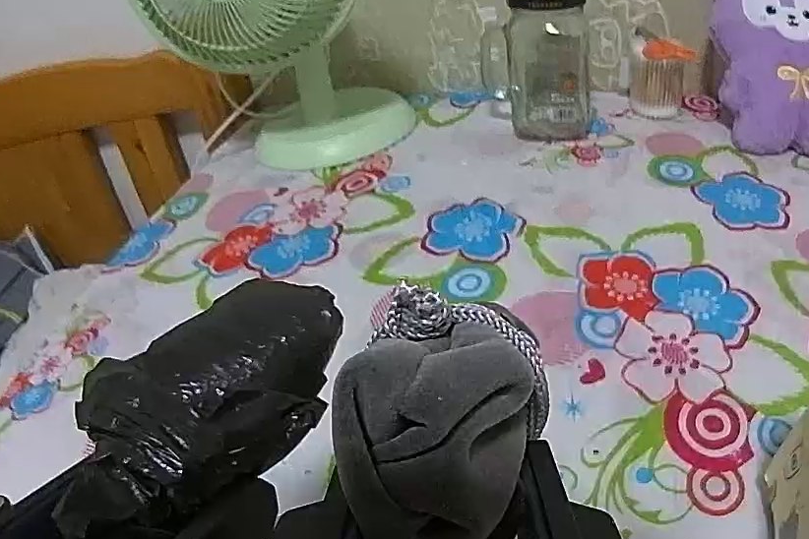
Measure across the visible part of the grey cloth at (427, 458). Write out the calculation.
Real size ≈ 2.9 cm
Edge pixels: (335, 460), (522, 457)
Apparent size = √((522 − 335)² + (460 − 457)²) = 187 px
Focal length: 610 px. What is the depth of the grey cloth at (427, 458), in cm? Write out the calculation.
Depth = focal length × real size / apparent size = 610 × 2.9 / 187 = 9.5 cm
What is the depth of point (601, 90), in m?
0.63
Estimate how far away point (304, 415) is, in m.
0.14
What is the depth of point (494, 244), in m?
0.42
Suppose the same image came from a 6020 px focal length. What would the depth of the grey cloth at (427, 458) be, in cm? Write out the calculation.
Depth = focal length × real size / apparent size = 6020 × 2.9 / 187 = 93.4 cm
